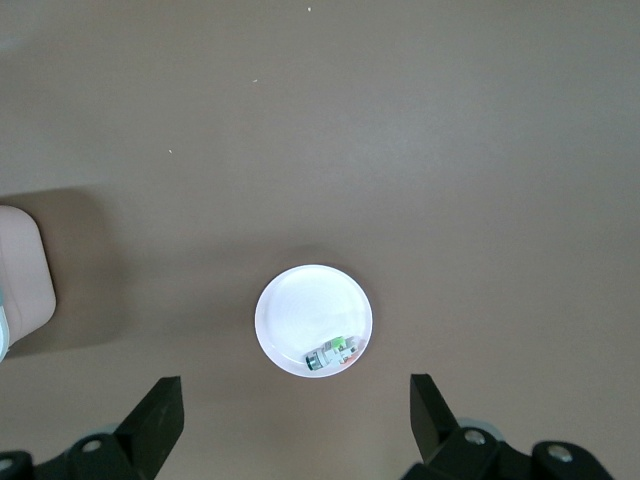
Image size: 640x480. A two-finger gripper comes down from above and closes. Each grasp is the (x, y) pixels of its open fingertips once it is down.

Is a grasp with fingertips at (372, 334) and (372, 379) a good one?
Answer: No

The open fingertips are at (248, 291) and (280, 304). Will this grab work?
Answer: Yes

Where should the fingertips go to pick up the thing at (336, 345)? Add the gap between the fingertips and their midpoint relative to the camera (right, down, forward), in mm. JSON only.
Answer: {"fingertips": [[317, 379], [320, 337]], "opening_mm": 71, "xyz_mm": [-5, 189, 624]}

